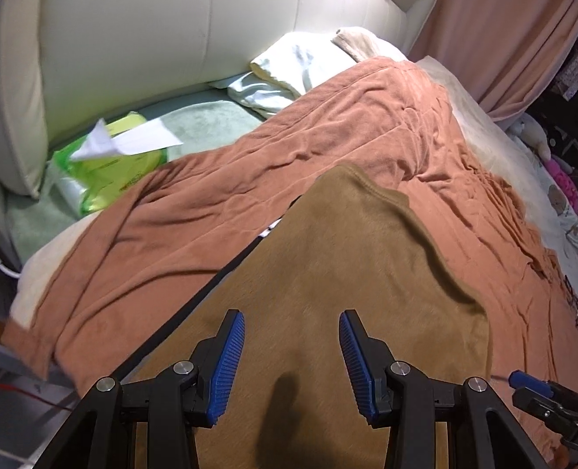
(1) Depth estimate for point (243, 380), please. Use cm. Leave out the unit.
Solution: 14.2
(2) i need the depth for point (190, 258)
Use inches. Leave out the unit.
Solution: 9.6
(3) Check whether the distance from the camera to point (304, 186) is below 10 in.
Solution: no
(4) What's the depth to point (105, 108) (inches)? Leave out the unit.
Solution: 10.9
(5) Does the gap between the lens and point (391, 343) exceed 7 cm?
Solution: yes
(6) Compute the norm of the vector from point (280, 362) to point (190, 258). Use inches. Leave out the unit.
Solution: 5.4
